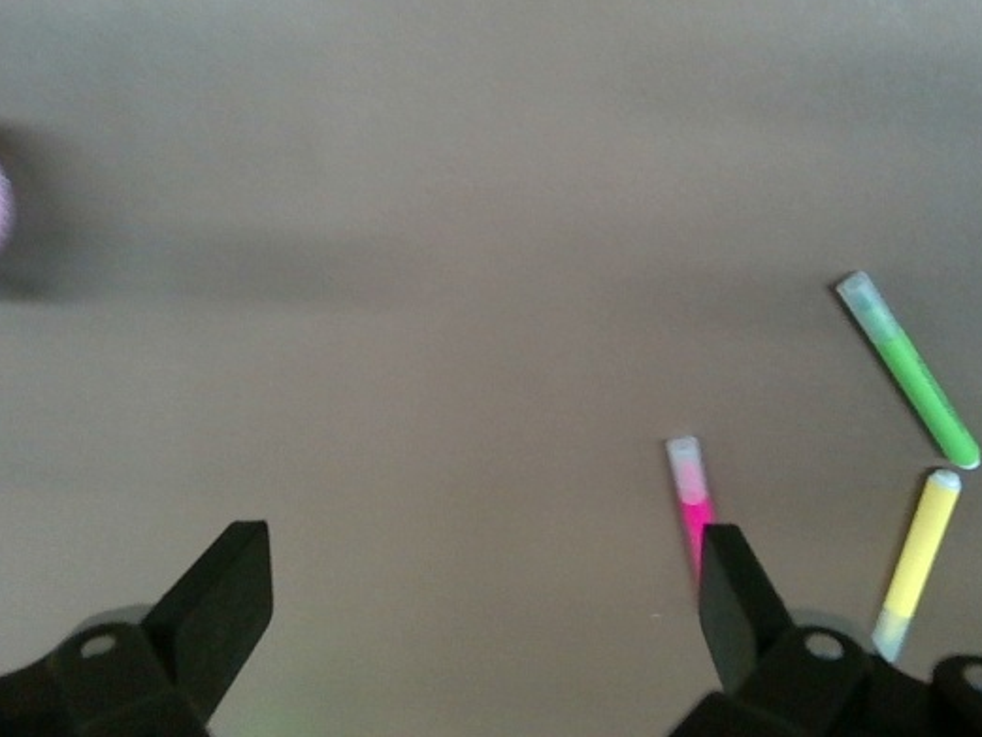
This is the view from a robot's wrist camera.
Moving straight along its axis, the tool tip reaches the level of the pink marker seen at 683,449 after 22.5cm.
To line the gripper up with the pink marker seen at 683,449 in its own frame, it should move 9.1cm right and 4.2cm down.
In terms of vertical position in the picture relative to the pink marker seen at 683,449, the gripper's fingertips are further down.
